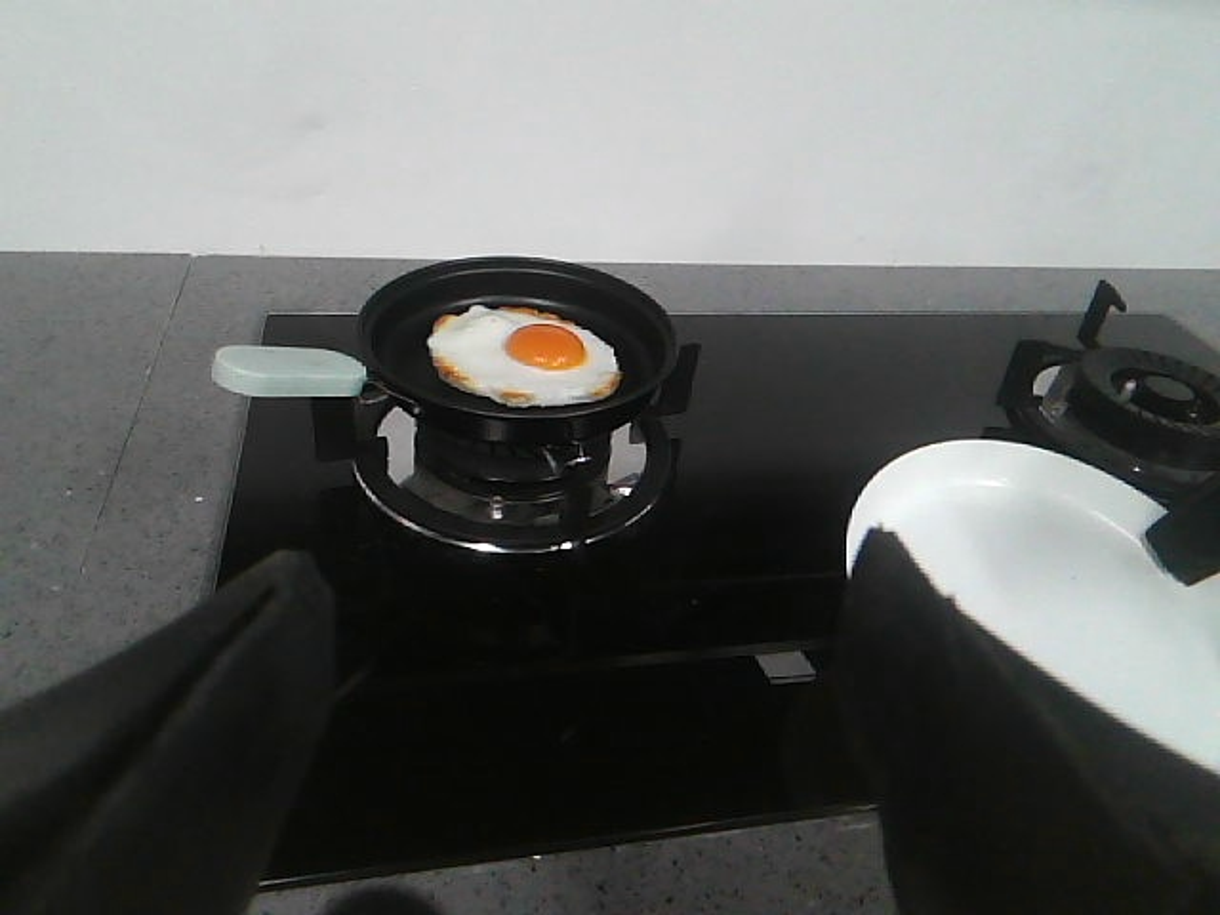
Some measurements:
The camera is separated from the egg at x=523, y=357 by 0.480 metres.
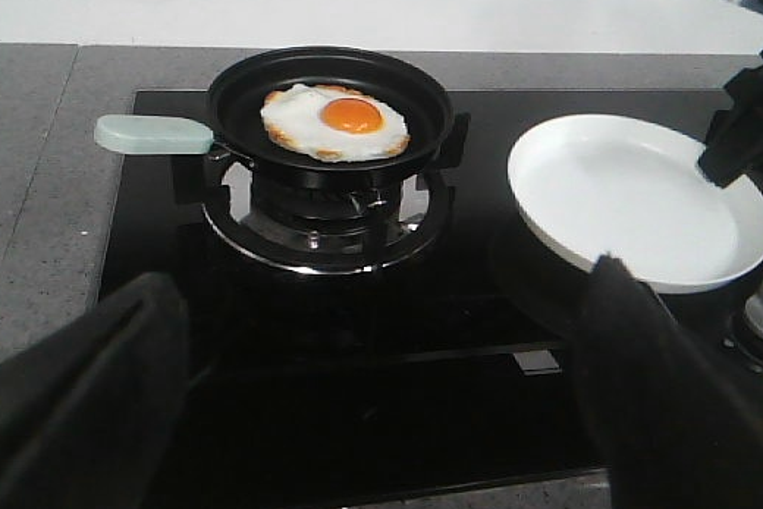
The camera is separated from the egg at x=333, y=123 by 0.481 metres.
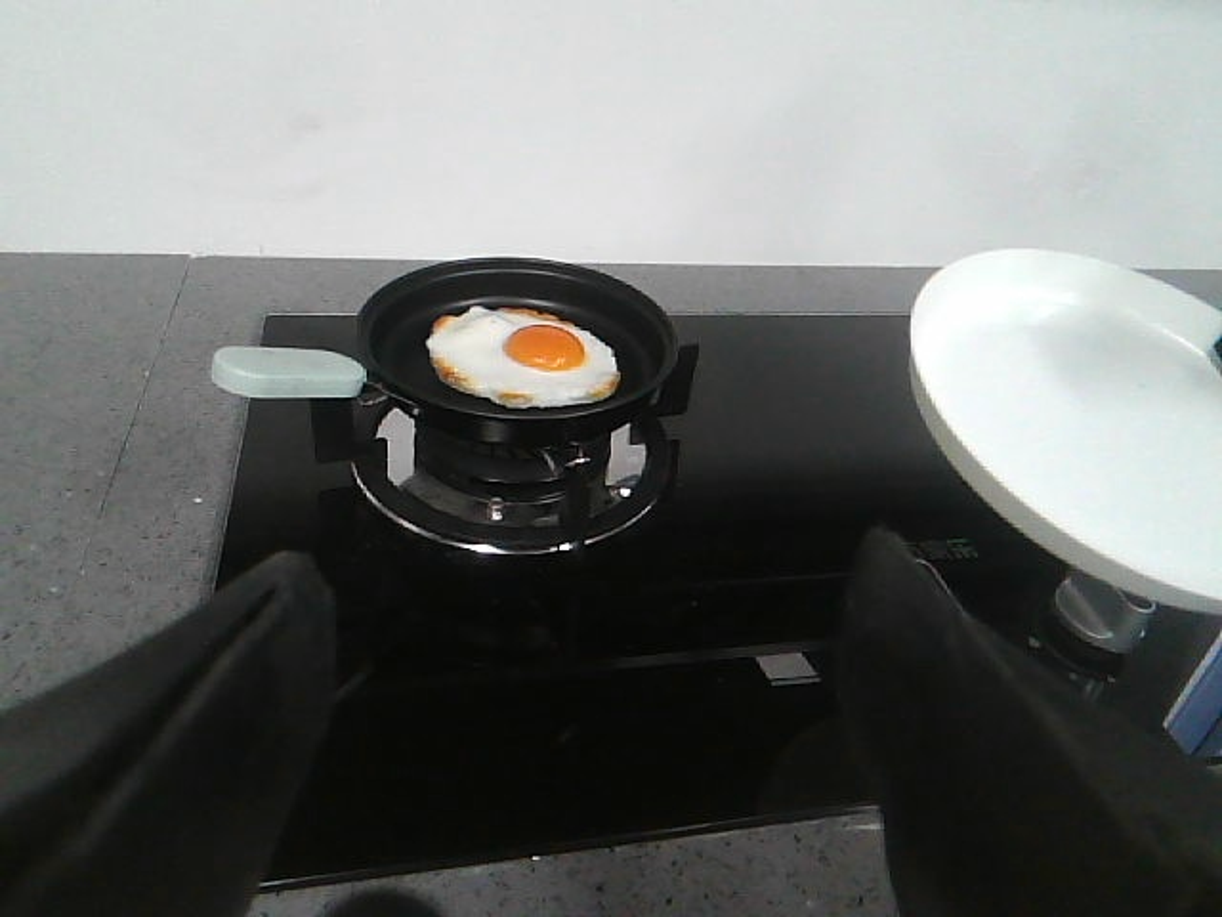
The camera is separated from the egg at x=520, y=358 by 0.481 metres.
